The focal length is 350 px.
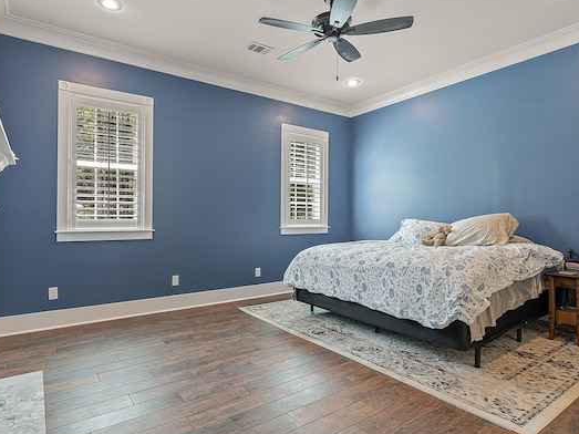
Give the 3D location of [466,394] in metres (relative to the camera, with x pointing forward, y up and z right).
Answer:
(2.17, -1.07, 1.06)

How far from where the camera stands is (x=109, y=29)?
10.7 ft

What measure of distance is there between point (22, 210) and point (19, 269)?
545mm

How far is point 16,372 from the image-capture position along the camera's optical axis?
2.32 metres

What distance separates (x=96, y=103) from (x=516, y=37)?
4287mm

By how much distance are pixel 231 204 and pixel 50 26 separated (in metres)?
2.56

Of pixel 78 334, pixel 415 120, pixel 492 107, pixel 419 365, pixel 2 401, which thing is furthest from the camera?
pixel 415 120

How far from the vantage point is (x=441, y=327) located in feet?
8.18

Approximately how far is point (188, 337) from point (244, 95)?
3.10 m

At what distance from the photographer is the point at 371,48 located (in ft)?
12.5

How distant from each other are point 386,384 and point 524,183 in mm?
2870

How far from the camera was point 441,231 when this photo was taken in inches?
153

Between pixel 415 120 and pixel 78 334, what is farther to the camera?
pixel 415 120

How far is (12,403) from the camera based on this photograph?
1.93 meters

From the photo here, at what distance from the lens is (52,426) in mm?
1750

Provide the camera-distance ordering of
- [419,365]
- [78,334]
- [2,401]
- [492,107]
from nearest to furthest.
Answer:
[2,401] < [419,365] < [78,334] < [492,107]

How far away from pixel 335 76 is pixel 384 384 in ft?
12.0

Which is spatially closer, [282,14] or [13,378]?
[13,378]

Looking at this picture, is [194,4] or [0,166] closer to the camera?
[0,166]

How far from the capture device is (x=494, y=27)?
11.3 feet

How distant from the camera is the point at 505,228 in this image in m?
3.61

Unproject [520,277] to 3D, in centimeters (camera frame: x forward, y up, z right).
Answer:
(290, -48, 183)

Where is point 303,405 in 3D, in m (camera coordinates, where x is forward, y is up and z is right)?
(2.02, -1.09, 0.08)
